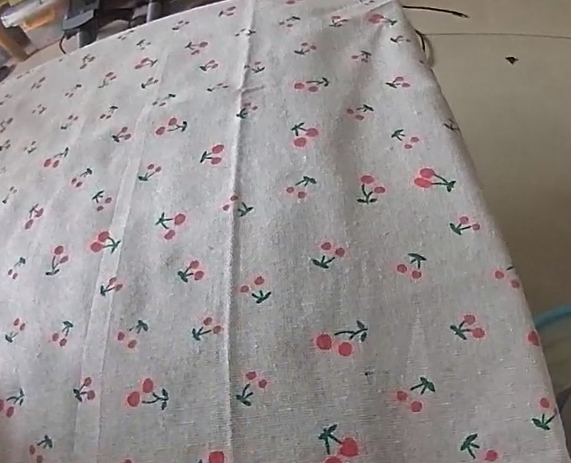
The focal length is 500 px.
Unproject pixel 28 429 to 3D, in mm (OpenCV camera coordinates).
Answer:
(-115, 77, 186)

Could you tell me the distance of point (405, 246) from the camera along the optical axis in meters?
0.199

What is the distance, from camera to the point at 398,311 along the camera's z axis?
181 mm

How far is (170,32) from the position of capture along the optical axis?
13.38 inches

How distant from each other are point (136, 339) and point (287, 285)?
6.7cm

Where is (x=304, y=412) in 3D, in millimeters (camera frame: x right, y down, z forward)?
(6, 62, 163)

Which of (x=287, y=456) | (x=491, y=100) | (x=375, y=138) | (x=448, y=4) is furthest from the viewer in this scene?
(x=448, y=4)

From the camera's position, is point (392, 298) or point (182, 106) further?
point (182, 106)

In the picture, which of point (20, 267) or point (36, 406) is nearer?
point (36, 406)

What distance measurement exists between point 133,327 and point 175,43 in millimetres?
214

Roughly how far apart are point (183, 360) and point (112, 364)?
0.033 m

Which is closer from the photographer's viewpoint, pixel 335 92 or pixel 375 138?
pixel 375 138

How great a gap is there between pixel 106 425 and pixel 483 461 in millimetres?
143

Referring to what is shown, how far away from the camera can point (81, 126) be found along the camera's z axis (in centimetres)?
29.9

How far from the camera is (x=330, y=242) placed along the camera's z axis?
20.3 cm

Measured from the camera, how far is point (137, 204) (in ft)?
0.795

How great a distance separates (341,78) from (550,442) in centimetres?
21.1

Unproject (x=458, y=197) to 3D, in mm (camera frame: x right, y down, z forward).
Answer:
(74, -17, 210)

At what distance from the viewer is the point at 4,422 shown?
0.191 m

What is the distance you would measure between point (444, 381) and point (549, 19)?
3.029 ft

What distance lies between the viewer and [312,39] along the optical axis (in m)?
0.295

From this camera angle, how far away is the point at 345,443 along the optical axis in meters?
0.154

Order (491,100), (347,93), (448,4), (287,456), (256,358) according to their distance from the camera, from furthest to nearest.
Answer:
(448,4) → (491,100) → (347,93) → (256,358) → (287,456)
